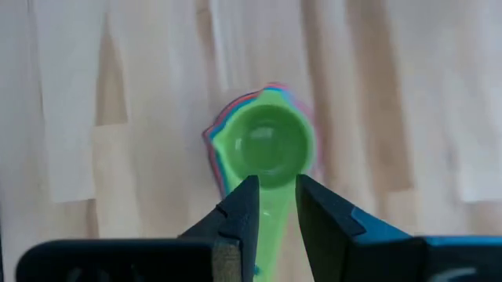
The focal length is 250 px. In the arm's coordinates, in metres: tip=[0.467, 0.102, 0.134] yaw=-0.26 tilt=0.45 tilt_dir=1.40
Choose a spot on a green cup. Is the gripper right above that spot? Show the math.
Green cup: pixel (263, 143)
Spot straight below the gripper: (275, 176)
Error right in the image ≈ -0.009 m
Error up in the image ≈ 0.025 m
Image right, in the arm's axes = (cos(yaw), sin(yaw)) = (cos(-0.26), sin(-0.26)) = (0.966, -0.257)
Image up, in the arm's axes = (-sin(yaw), cos(yaw)) = (0.257, 0.966)
Move = error right × image right + error up × image up = -0.009 × (0.966, -0.257) + 0.025 × (0.257, 0.966) = (-0.002, 0.026) m
Target = tip + move = (0.467, 0.102) + (-0.002, 0.026) = (0.465, 0.128) m
Length of the move = √((-0.002)² + 0.026²) = 0.026 m
Lined up (within 0.02 m)? 0.026 ≥ 0.02, so no
